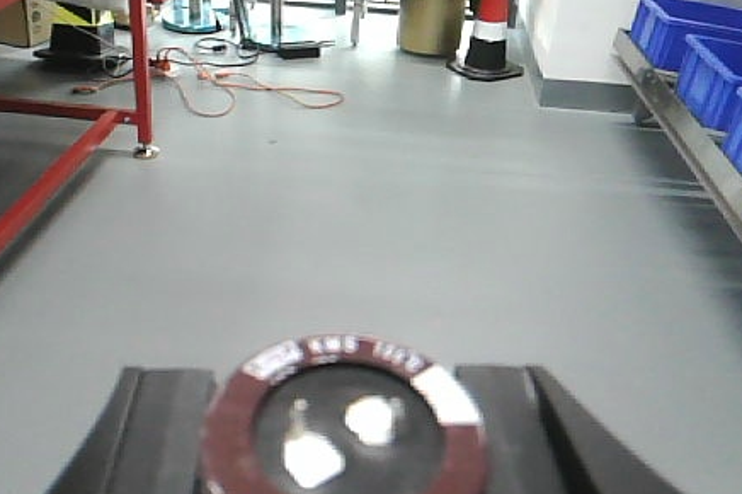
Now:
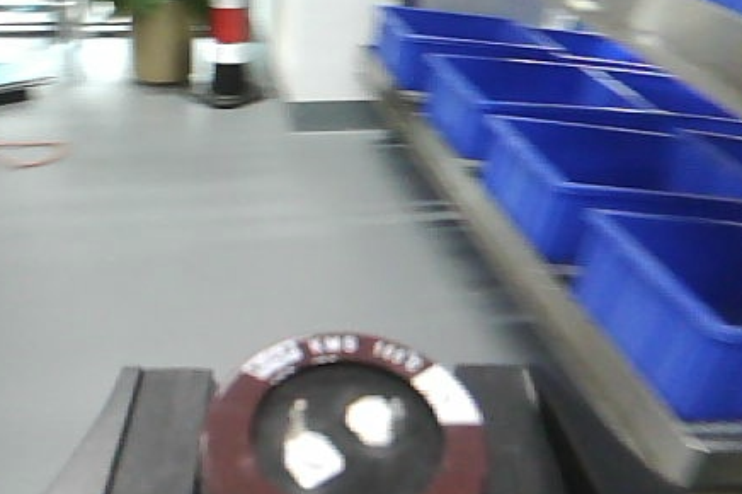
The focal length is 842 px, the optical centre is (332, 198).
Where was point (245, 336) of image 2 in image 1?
[274, 270]
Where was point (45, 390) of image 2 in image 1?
[101, 310]
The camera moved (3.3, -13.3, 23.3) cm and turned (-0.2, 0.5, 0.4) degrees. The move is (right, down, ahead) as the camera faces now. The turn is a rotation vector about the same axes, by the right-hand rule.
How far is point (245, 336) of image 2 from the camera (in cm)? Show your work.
Same point in image 1: (274, 270)
Lens distortion: small
Without the rotation = (274, 270) rotated by (0.2, -0.5, -0.4) degrees = (267, 268)
Shift in y = 268 − 336 = -68 px
Pixels from centre = 268 − 198 = 70 px
Depth = (focal length × move down − pixels from centre × move ahead) / shift = (842 × (-13.3) − 70 × 23.3) / (-68) = (-11198.6 − 1631) / (-68) = -12829.6 / (-68) = 188.7 cm
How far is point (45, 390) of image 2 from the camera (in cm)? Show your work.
Same point in image 1: (101, 310)
Lens distortion: small
Without the rotation = (101, 310) rotated by (0.2, -0.5, -0.4) degrees = (94, 309)
Shift in y = 309 − 390 = -81 px
Pixels from centre = 309 − 198 = 111 px
Depth = (focal length × move down − pixels from centre × move ahead) / shift = (842 × (-13.3) − 111 × 23.3) / (-81) = (-11198.6 − 2586.3) / (-81) = -13784.9 / (-81) = 170.2 cm
